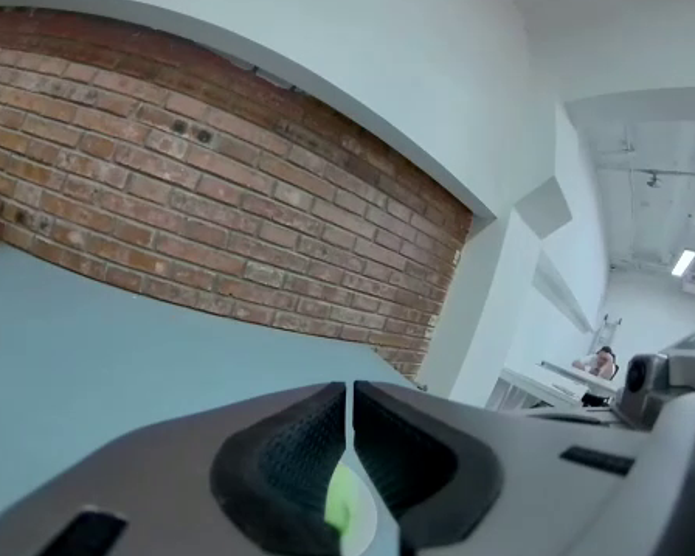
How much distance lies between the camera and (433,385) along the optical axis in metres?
0.932

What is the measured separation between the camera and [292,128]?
1.890ft

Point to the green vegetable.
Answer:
(337,502)

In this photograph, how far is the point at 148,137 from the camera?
1.365 ft

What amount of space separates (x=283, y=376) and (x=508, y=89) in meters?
1.436

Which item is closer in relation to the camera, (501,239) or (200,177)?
(200,177)

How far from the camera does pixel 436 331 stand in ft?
3.245

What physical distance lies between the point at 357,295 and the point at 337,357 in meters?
0.230

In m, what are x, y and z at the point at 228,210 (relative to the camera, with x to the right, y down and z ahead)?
(-0.306, -0.173, 0.552)

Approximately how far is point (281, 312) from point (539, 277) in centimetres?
187.4

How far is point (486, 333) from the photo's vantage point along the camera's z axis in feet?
2.924

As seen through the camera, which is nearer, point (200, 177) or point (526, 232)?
point (200, 177)

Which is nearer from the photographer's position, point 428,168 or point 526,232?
point 428,168

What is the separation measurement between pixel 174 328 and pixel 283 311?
11.88 inches

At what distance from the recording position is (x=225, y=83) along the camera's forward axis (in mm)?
466

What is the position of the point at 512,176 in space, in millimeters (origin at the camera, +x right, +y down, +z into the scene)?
(723, -442, 845)

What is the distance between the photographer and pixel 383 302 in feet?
2.740

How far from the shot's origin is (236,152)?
0.528 metres
